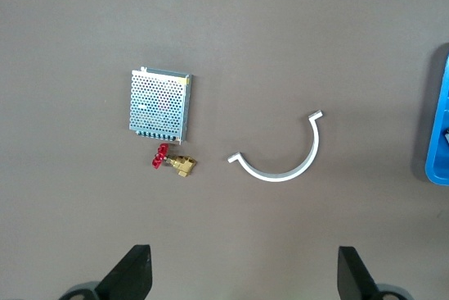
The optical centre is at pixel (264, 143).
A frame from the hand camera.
Tell me the coordinates of the white curved clip in the camera's frame of reference, where the axes are x right, y down, z forward, in centimeters.
Answer: (2.4, 6.6, 61.8)
